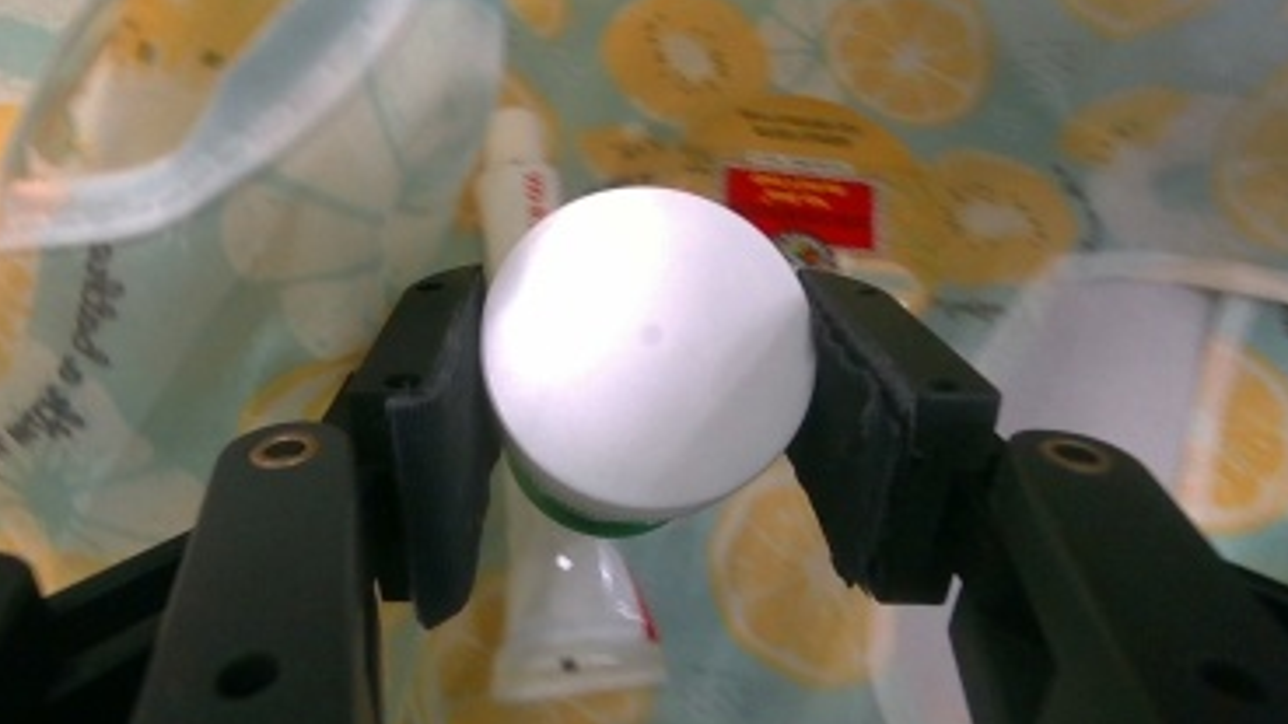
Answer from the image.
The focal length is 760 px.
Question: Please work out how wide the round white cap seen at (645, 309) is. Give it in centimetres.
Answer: 3.7 centimetres

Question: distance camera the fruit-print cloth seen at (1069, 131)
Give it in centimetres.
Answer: 21.6 centimetres

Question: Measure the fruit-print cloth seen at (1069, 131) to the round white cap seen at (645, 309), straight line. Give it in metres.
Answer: 0.201 metres

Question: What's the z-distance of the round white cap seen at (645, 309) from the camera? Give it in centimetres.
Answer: 8.1 centimetres

